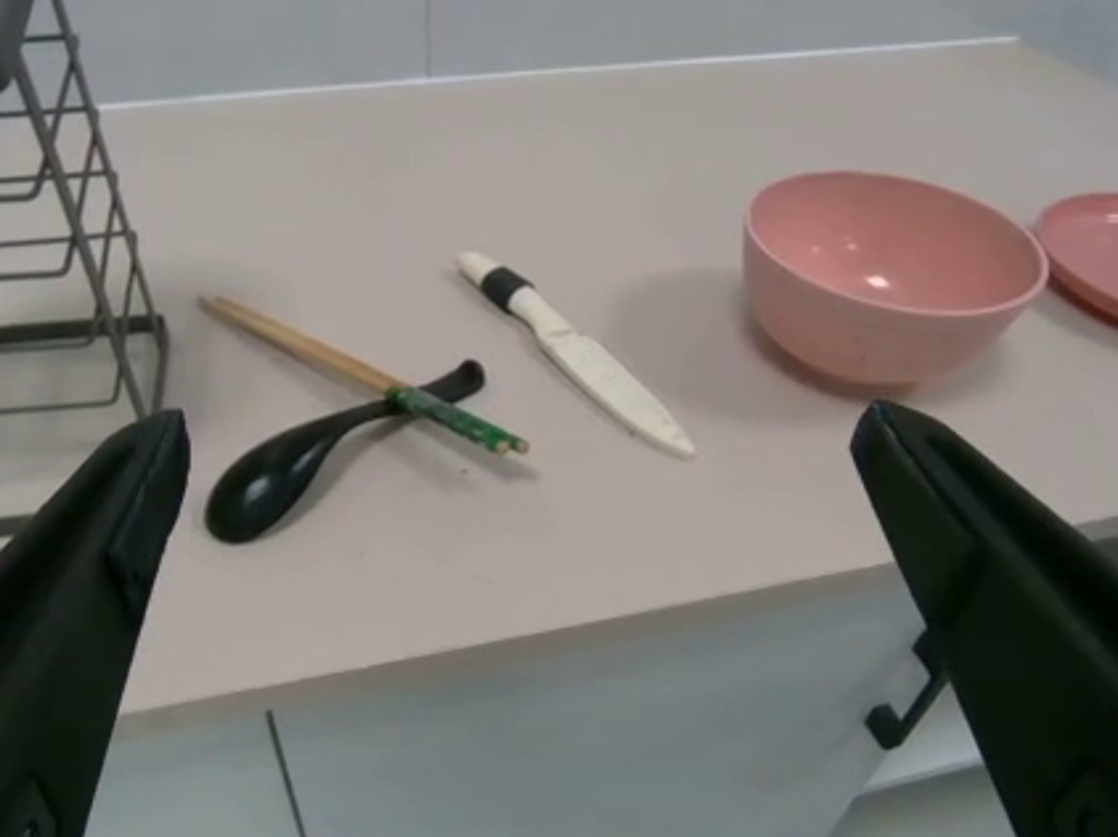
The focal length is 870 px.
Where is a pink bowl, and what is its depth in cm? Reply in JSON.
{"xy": [896, 274], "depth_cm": 50.1}
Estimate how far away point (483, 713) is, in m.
0.398
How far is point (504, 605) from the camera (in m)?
0.355
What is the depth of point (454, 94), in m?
0.764
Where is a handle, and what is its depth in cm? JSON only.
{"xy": [888, 727], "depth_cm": 52.1}
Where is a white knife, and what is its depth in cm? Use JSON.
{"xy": [570, 348], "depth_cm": 47.2}
